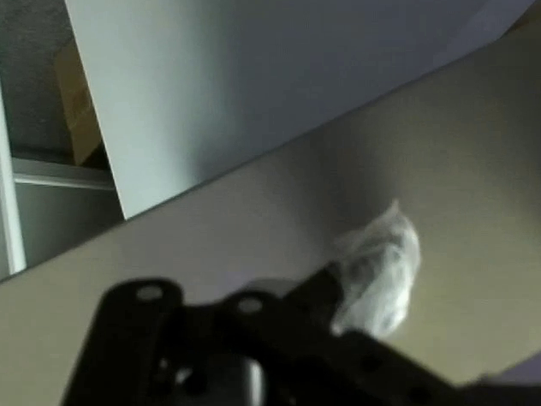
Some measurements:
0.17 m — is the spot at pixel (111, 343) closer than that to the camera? Yes.
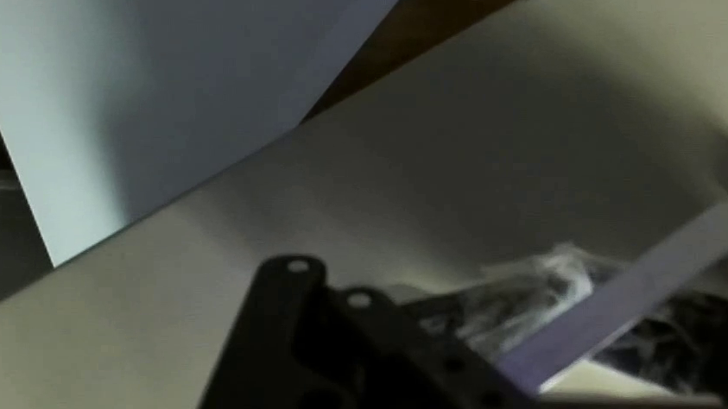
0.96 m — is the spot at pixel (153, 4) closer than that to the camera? Yes.
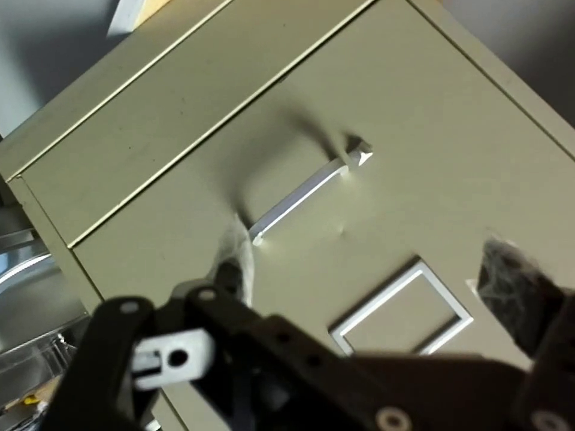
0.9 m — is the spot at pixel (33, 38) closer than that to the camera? Yes.
